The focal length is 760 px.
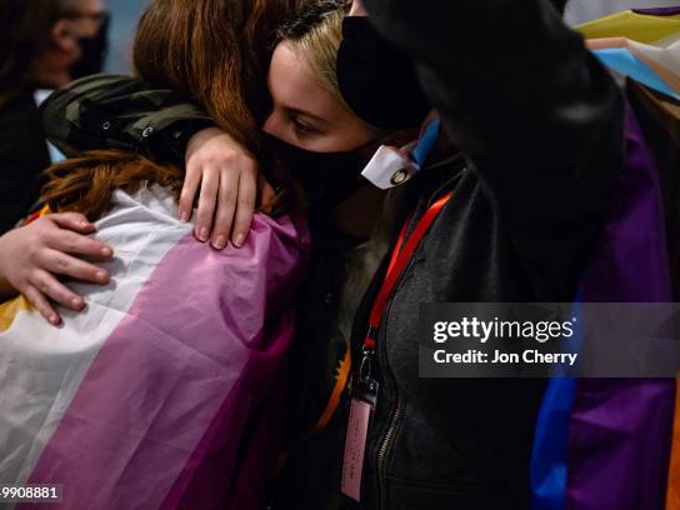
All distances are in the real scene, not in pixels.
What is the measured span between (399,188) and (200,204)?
0.92 ft

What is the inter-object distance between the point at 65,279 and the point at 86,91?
385 mm

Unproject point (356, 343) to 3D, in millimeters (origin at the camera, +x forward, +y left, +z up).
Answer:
(1022, -23, -119)

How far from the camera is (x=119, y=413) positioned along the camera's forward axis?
924 millimetres

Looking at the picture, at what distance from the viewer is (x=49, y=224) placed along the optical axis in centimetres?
108

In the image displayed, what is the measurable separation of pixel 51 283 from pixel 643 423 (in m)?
0.74

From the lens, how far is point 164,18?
47.3 inches

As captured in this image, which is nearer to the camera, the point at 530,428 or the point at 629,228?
the point at 629,228

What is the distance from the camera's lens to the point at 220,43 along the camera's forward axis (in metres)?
1.14

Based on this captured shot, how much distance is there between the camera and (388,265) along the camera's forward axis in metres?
1.03

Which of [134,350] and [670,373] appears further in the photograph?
[134,350]

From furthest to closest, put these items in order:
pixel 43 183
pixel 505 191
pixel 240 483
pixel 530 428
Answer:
pixel 43 183
pixel 240 483
pixel 530 428
pixel 505 191

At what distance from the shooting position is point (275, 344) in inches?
40.9

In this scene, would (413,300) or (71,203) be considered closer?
(413,300)

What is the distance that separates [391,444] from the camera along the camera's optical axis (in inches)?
36.5

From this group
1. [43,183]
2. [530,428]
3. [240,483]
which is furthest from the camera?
[43,183]

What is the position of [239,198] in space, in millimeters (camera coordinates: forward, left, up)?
(1078, 143, 81)

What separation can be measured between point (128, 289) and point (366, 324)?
314 millimetres

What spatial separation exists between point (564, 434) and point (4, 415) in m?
0.67

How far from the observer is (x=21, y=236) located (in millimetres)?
1113

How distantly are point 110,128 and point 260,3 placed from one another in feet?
0.99

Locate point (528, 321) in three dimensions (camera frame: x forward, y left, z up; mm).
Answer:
(836, -208, -74)

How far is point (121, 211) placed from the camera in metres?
1.05
